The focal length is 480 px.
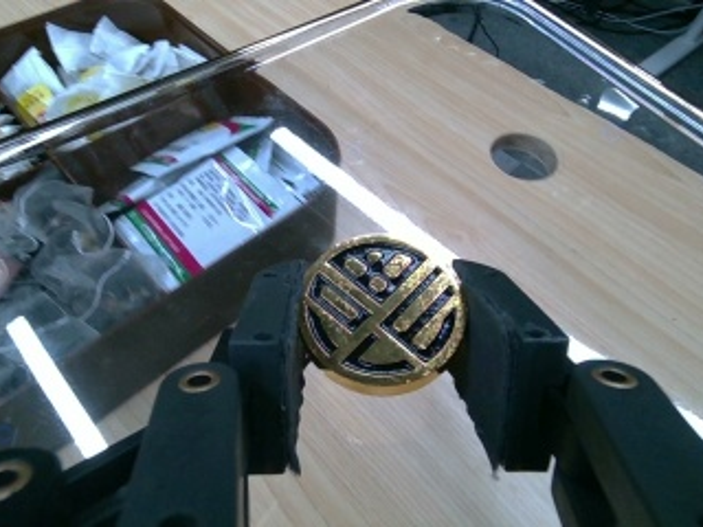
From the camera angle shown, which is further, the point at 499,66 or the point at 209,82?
the point at 499,66

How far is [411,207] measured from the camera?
1.080 ft

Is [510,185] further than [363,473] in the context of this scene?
Yes

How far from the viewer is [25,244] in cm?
23.5

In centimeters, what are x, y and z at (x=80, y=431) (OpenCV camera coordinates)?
(-13.2, 8.2, 22.6)

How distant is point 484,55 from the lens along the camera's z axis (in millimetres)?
433

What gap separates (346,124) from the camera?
1.221ft

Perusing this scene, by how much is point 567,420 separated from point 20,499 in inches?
2.75

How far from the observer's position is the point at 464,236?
1.046 feet

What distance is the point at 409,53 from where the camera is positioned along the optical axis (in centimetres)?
42.8

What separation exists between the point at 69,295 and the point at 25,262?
1.49 inches

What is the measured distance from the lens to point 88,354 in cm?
19.6

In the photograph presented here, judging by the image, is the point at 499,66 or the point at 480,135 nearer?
the point at 480,135

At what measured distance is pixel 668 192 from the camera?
1.153 ft

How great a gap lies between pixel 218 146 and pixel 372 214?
0.109m

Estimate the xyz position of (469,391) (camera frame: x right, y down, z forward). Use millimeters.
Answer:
(21, 23, 87)

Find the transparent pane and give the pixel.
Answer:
(554, 132)

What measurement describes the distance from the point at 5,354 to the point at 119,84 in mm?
188
